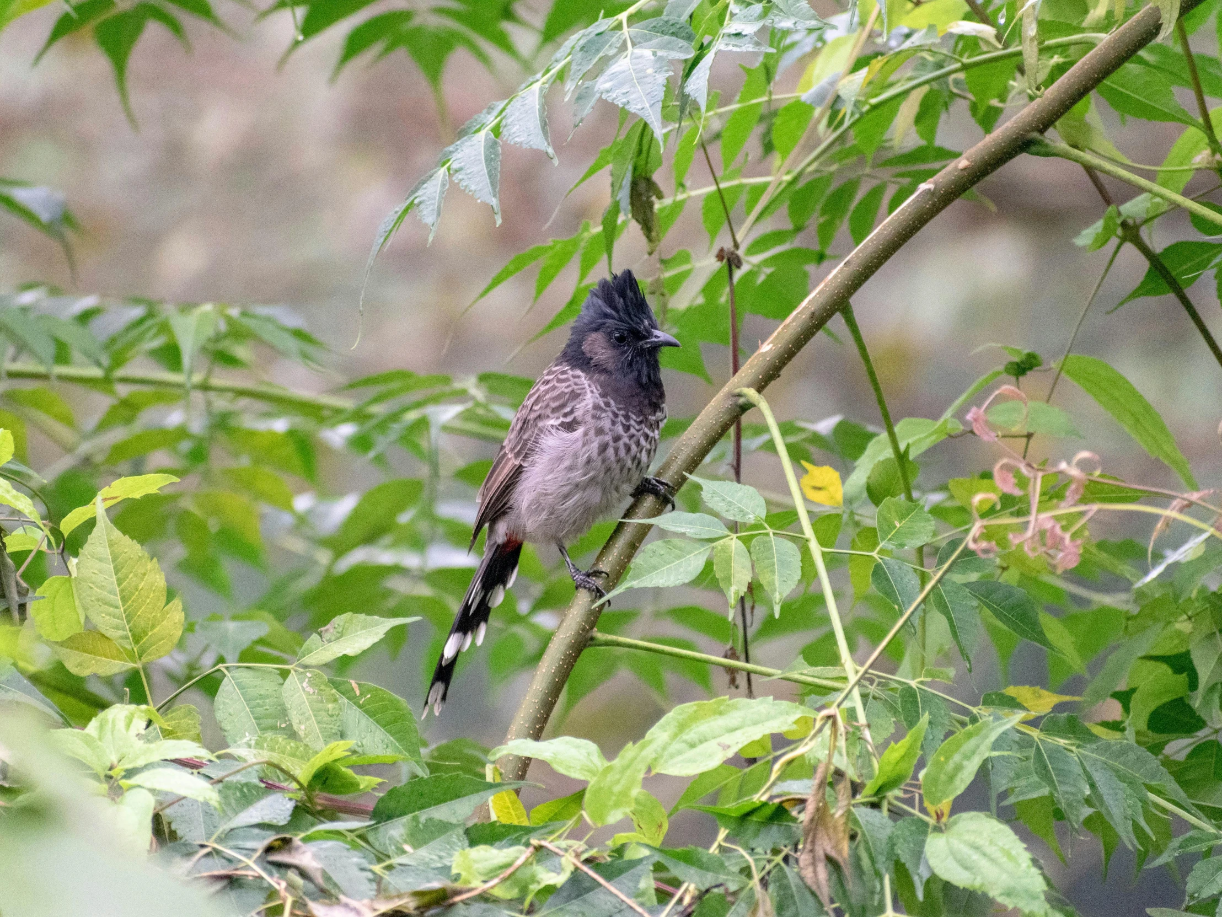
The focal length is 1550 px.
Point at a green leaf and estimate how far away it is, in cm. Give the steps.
Position in the image: (715, 732)
Edges: (642, 744), (809, 708)
Span in the image = √((809 - 642)² + (744 - 708)²) = 171 px
Real span ≈ 6.8 cm
Distance from the camera = focal length × real span / span in the image = 1550 × 6.8 / 171 = 61.6 cm
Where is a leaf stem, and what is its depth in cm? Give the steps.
Position in the image: (810, 546)
Edges: (754, 389), (864, 722)
Span in the image = √((864 - 754)² + (722 - 389)²) = 351 px
Real span ≈ 15.8 cm
Distance from the camera = focal length × real span / span in the image = 1550 × 15.8 / 351 = 69.8 cm
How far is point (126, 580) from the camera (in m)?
0.691
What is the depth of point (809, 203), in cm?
99.7
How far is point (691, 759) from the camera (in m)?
0.611
